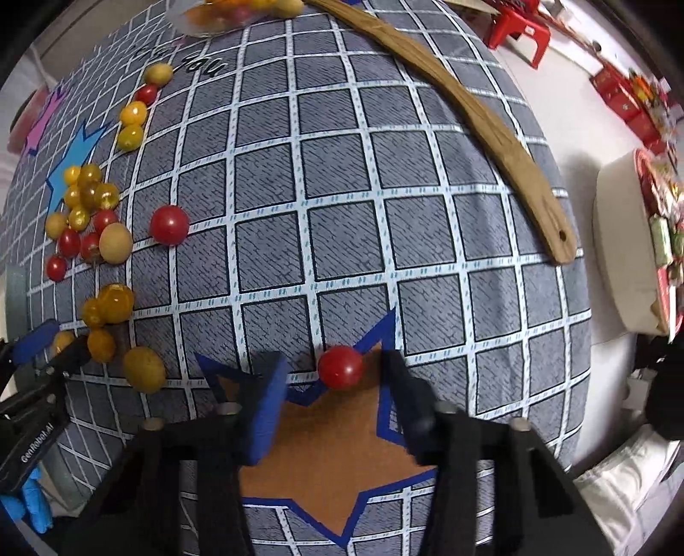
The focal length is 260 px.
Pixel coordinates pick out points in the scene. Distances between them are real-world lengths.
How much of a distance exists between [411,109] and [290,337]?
0.501ft

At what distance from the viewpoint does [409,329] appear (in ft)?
0.408

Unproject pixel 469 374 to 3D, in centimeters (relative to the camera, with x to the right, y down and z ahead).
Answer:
(7.0, 4.4, 12.2)

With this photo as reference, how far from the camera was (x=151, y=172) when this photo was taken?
0.131m

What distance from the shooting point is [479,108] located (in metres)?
0.122

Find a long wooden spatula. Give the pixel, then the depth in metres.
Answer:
(493, 134), 0.121 metres

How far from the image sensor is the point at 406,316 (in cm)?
12.5

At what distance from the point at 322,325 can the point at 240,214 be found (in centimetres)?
7.2

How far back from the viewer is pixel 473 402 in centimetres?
12.0

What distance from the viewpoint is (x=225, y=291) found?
0.415 feet

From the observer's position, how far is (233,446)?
6.0 centimetres

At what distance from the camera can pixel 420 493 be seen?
0.117m

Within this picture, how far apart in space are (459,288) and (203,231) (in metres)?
0.140

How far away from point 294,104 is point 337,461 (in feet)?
0.689

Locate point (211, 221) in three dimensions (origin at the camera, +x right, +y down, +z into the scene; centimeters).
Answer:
(-6.8, -3.8, 12.8)
